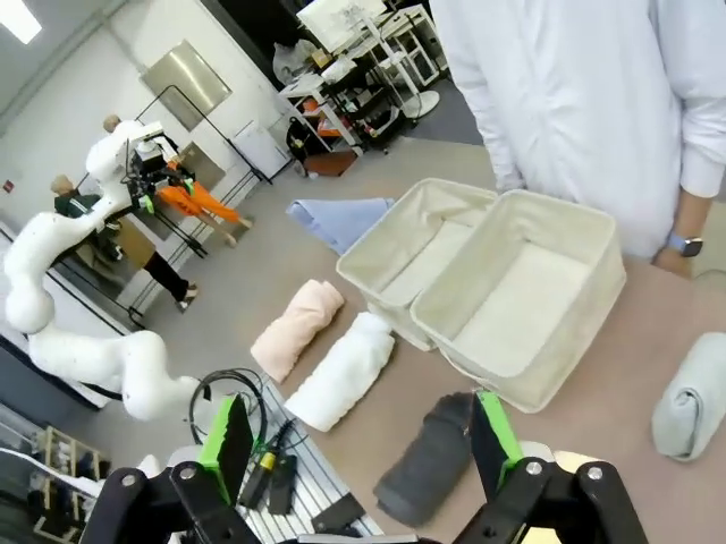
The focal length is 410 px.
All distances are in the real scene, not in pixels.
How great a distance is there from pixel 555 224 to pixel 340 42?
2.747 metres

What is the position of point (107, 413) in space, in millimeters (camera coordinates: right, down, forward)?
(-2588, 1342, 3444)

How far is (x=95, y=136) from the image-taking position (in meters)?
3.467

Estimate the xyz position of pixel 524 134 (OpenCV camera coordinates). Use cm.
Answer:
(26.3, -23.8, 60.8)

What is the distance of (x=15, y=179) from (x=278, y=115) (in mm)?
3086

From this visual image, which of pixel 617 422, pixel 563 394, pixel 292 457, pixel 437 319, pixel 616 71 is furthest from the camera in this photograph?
pixel 292 457

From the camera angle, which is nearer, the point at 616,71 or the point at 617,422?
the point at 616,71

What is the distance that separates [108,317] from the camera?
12.451ft

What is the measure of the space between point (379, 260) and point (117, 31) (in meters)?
4.344

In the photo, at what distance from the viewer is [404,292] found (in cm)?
83.9

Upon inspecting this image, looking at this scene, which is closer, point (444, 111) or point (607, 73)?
point (607, 73)

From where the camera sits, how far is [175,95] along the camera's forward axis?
371.5 centimetres

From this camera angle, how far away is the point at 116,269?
3.851 meters

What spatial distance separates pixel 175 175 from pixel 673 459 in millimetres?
1015

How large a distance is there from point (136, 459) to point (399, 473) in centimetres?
302.4

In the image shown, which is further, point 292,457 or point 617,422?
point 292,457

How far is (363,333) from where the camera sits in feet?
2.429

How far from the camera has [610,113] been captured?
1.497ft

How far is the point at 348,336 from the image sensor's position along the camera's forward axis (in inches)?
29.53

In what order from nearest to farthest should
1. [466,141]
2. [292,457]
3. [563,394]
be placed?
[563,394]
[292,457]
[466,141]

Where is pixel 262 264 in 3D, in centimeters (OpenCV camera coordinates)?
(-80.4, -12.4, 321.2)

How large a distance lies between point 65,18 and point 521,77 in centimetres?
473.7

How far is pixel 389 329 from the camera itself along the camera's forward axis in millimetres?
757
